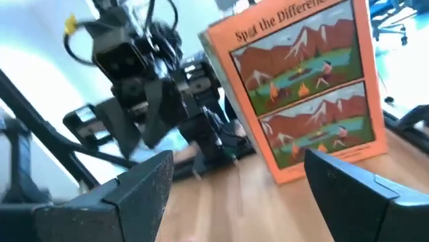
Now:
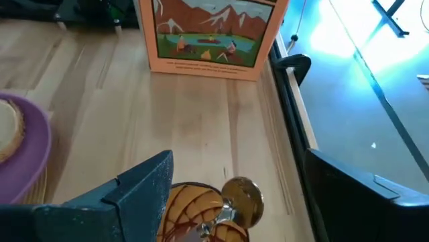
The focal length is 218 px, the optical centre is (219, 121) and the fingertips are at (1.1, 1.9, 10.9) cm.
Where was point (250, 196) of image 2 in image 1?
out of view
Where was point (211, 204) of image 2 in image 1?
out of view
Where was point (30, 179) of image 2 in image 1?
out of view
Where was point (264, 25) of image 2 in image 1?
[363, 99]
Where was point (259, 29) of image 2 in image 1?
[360, 105]
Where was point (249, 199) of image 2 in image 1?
out of view
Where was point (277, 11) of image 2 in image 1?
[370, 82]
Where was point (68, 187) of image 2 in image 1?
out of view
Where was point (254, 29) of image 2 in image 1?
[355, 106]
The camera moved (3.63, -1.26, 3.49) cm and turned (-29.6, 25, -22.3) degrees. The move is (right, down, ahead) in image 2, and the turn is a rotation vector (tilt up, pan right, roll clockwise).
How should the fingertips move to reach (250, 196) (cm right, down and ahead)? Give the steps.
Match in image 1: out of view, so can't triangulate
Depth ≈ 13.6 cm
Right of the camera = (x − centre x) × depth / focal length = (250 − 219) × 13.6 / 218 = 1.9 cm
Down from the camera = (y − centre y) × depth / focal length = (196 − 121) × 13.6 / 218 = 4.7 cm
Offset = (right, down, depth) − fingertips = (1.9, 4.7, 13.6) − (1.1, 1.9, 10.9) = (0.8, 2.8, 2.7) cm
Between the fingers? no
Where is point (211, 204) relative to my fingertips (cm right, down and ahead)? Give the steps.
Match in image 1: out of view, so can't triangulate
Depth ≈ 17.7 cm
Right of the camera = (x − centre x) × depth / focal length = (211 − 219) × 17.7 / 218 = -0.6 cm
Down from the camera = (y − centre y) × depth / focal length = (204 − 121) × 17.7 / 218 = 6.7 cm
Offset = (right, down, depth) − fingertips = (-0.6, 6.7, 17.7) − (1.1, 1.9, 10.9) = (-1.7, 4.8, 6.8) cm
Between the fingers? no
